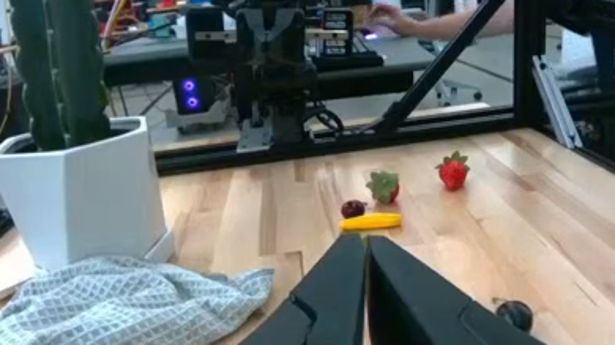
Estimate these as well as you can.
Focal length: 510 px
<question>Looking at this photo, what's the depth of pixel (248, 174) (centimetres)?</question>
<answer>70.7</answer>
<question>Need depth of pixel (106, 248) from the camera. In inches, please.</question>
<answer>17.7</answer>
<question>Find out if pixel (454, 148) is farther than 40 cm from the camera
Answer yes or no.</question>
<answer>yes</answer>
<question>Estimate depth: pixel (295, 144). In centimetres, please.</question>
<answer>74.7</answer>
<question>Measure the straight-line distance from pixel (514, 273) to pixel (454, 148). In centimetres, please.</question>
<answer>32.1</answer>
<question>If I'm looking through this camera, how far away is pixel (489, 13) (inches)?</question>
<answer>28.2</answer>
